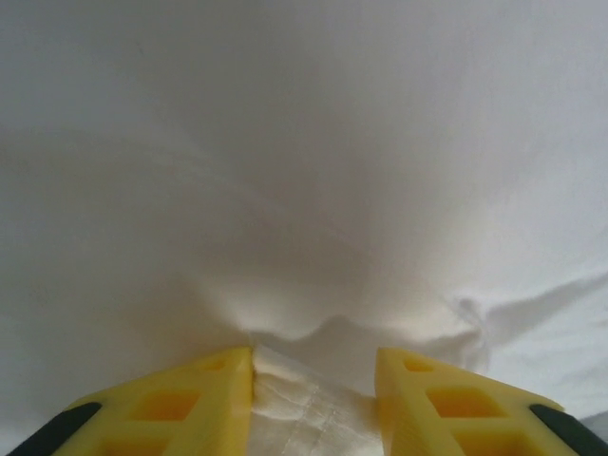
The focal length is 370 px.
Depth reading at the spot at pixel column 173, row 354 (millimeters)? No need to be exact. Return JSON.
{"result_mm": 95}
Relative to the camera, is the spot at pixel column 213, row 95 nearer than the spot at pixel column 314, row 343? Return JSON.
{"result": true}
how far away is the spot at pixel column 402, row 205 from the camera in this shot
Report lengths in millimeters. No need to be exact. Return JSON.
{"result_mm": 97}
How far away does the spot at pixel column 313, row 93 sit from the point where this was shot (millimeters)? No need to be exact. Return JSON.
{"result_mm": 75}
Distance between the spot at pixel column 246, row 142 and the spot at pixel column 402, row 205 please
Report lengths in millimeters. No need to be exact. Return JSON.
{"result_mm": 44}
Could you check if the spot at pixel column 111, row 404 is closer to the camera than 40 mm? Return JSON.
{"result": false}
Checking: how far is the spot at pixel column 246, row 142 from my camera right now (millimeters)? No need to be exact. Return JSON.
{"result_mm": 75}
